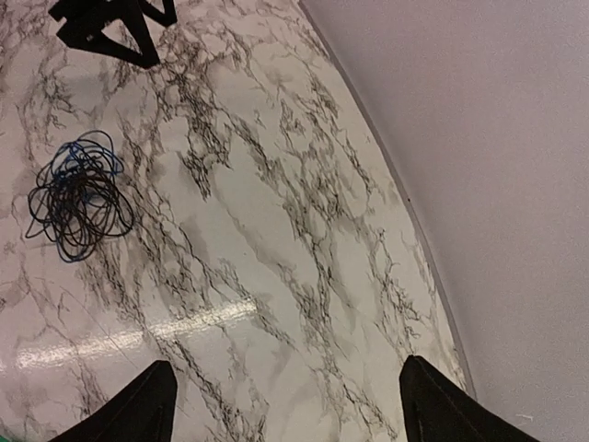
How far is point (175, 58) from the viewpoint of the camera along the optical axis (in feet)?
1.394

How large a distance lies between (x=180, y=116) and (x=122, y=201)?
0.142m

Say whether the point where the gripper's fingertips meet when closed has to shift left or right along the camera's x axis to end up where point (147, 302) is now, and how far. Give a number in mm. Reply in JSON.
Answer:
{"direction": "left", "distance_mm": 143}

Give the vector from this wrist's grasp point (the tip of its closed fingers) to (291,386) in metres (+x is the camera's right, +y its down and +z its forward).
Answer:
(0.004, 0.136, 0.228)

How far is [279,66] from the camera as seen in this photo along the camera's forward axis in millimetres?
508

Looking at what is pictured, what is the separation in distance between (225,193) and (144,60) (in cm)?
18.8

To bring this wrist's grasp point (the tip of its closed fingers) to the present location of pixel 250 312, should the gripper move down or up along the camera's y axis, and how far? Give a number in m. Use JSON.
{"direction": "down", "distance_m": 0.051}

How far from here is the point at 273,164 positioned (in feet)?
1.392

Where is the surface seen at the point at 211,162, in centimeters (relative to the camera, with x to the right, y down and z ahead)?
(-9.5, -7.0, 38.6)

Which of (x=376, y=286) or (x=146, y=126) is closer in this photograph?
(x=146, y=126)

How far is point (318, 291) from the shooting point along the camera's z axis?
0.381 meters

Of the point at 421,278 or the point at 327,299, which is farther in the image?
the point at 421,278

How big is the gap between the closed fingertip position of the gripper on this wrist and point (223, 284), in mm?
253

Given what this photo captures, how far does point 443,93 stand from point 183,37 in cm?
42.8

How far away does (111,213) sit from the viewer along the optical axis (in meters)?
0.310

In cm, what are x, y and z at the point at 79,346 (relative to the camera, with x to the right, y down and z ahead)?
(-20.3, 12.5, 24.8)

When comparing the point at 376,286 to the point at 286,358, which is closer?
the point at 286,358

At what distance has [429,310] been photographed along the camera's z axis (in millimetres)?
446

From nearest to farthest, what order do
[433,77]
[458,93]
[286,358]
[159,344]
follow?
[159,344], [286,358], [458,93], [433,77]

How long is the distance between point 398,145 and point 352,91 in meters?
0.140

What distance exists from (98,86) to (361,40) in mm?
474

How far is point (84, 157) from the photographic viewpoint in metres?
0.310

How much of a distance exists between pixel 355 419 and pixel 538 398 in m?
0.316

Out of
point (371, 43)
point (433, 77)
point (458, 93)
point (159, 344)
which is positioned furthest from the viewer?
point (371, 43)

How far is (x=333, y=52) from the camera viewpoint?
1.972 feet

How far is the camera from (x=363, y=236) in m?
0.442

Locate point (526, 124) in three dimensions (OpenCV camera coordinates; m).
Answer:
(0.317, -0.124, 0.324)
